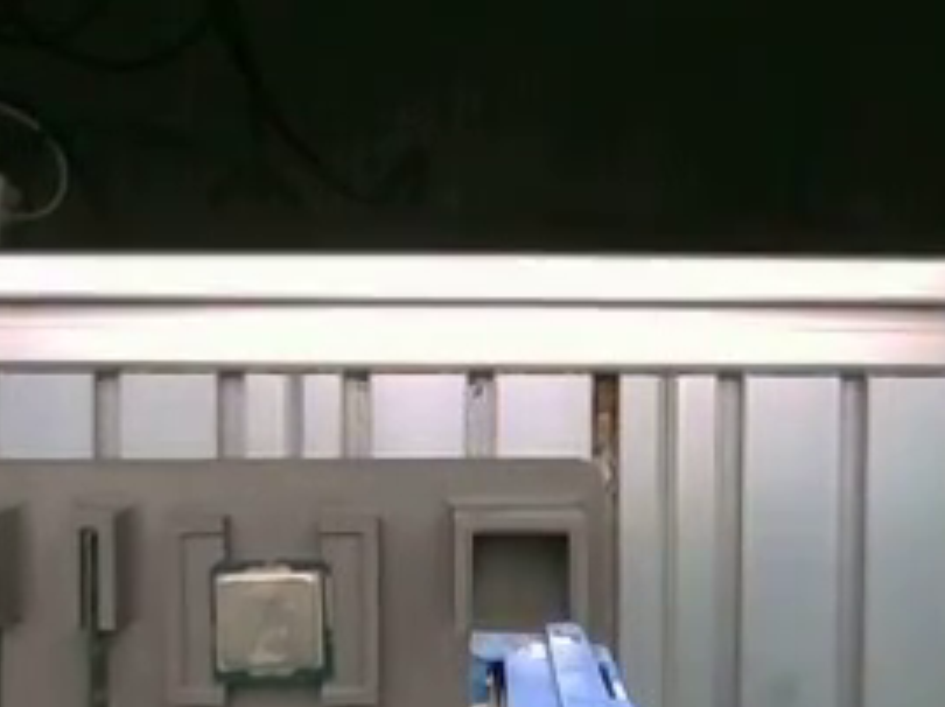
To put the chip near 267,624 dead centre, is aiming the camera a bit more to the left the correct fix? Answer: yes
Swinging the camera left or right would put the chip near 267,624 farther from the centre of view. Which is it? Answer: right
